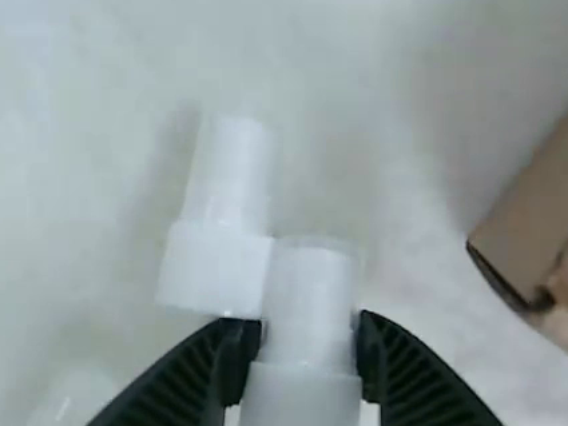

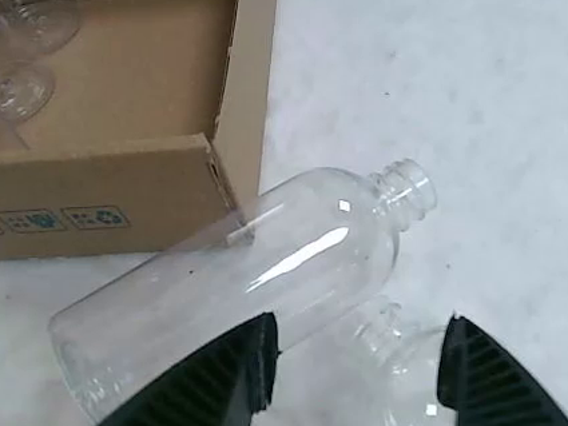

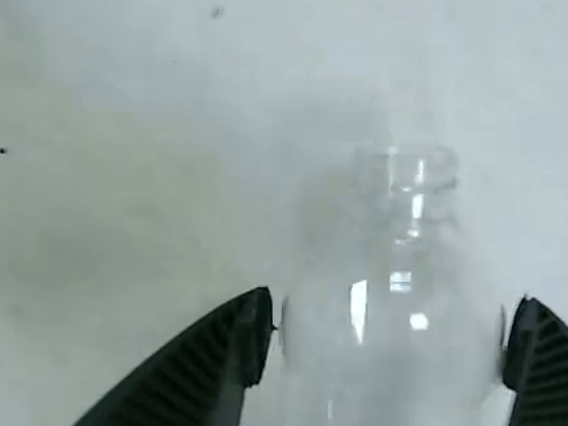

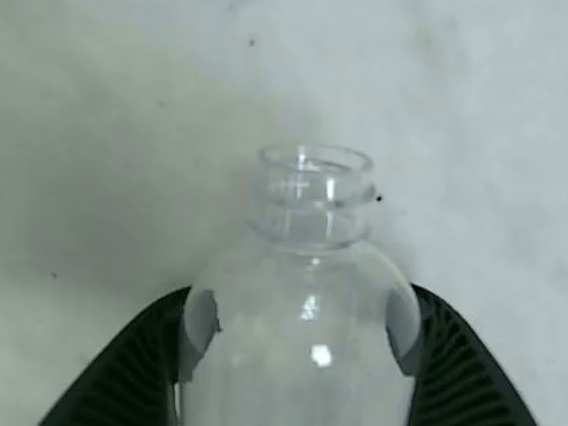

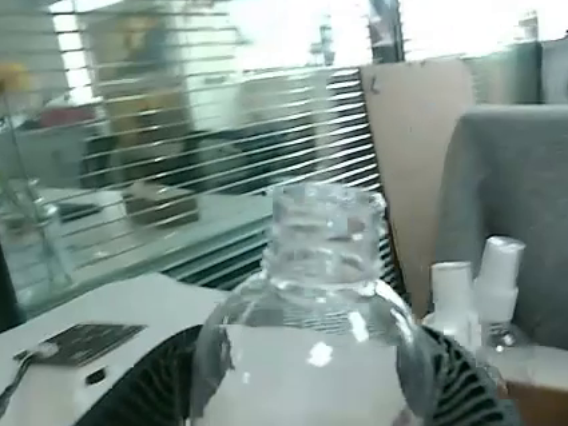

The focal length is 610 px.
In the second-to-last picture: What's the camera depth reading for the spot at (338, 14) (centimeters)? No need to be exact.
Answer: ~11 centimetres.
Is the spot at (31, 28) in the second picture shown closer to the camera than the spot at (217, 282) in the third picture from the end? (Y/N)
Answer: N.
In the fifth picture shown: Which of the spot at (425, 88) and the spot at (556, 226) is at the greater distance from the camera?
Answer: The spot at (425, 88).
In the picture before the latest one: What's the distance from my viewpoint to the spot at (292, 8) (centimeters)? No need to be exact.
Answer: ~11 centimetres.
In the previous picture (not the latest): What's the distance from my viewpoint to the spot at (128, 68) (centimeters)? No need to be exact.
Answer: ~12 centimetres.
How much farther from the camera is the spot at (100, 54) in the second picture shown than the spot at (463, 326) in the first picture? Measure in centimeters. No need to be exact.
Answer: 13 centimetres.
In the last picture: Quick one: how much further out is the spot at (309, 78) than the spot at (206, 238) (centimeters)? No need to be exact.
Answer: ~17 centimetres.
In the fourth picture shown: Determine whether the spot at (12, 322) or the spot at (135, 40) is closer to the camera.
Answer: The spot at (135, 40).
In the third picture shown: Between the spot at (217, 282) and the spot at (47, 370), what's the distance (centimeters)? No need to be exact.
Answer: ~5 centimetres.
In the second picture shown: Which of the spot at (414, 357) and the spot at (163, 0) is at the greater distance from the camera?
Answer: The spot at (163, 0).
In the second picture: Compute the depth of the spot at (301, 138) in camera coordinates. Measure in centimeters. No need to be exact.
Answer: ~23 centimetres.
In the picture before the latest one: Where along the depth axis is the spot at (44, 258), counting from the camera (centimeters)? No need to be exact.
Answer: ~13 centimetres.
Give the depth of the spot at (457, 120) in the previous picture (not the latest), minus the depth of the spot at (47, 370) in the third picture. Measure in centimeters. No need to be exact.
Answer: -3 centimetres.
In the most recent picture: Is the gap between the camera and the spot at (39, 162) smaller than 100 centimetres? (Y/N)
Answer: Y.
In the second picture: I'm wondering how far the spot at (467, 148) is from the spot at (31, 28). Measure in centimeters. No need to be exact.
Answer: ~20 centimetres.
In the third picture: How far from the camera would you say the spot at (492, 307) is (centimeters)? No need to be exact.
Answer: ~13 centimetres.
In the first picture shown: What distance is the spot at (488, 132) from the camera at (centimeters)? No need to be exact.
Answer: ~15 centimetres.
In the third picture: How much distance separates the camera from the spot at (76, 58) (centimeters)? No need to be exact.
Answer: ~12 centimetres.
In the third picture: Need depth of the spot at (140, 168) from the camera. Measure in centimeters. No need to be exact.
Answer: ~13 centimetres.
